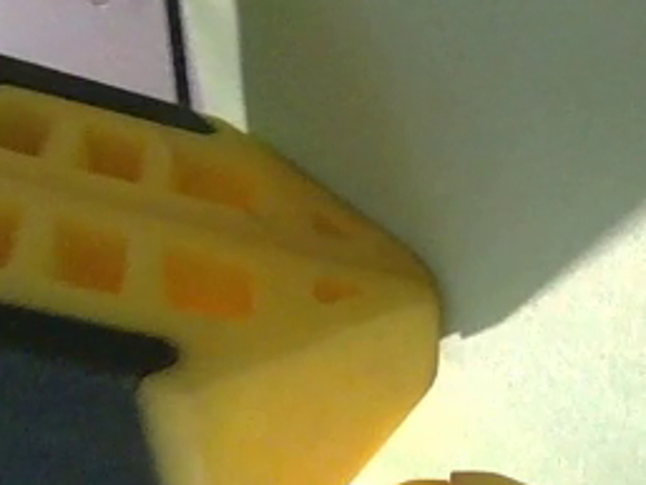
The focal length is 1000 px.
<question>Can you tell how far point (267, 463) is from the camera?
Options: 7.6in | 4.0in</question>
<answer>4.0in</answer>
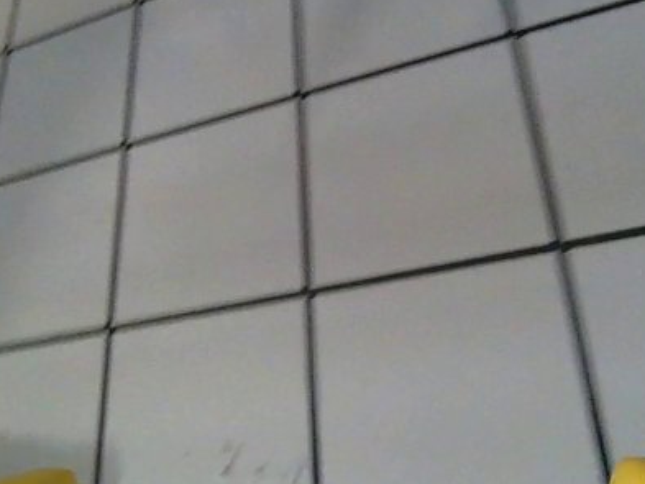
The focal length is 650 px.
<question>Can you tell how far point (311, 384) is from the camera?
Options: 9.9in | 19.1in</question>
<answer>9.9in</answer>
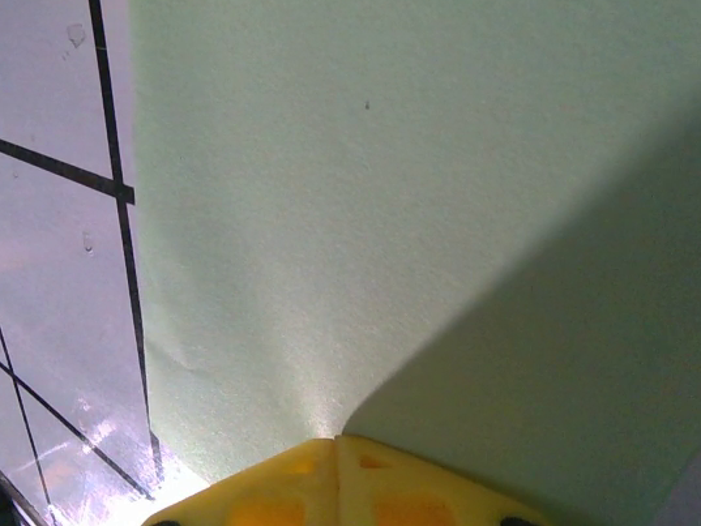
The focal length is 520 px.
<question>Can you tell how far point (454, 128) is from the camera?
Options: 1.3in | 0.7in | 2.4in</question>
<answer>2.4in</answer>
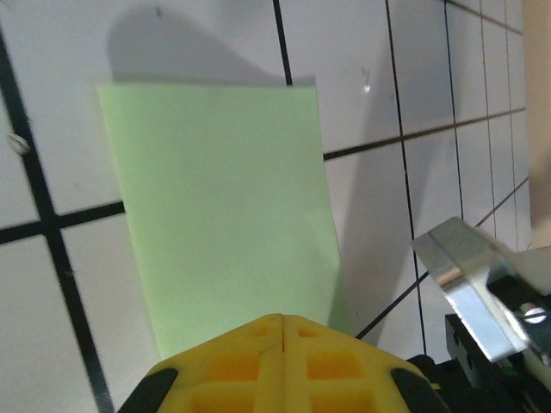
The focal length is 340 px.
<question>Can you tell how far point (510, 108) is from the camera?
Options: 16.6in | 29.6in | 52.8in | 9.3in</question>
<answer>16.6in</answer>
